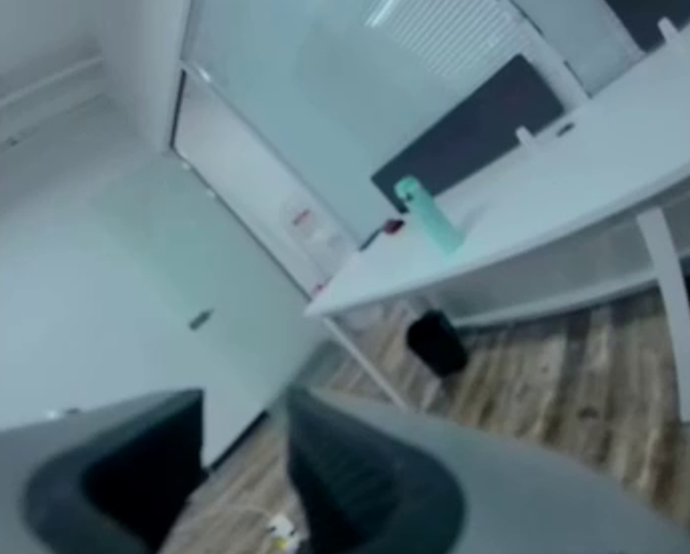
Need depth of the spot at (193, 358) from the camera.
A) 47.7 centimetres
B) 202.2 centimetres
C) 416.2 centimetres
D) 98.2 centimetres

B)

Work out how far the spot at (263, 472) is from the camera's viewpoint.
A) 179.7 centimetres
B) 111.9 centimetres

A)

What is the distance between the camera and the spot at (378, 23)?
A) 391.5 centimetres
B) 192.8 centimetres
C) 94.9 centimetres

C)

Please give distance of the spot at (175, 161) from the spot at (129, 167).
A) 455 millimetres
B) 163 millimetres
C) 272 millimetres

A)

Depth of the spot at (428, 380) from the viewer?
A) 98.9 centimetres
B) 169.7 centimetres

B)

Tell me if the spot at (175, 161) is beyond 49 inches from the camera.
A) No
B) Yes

B)

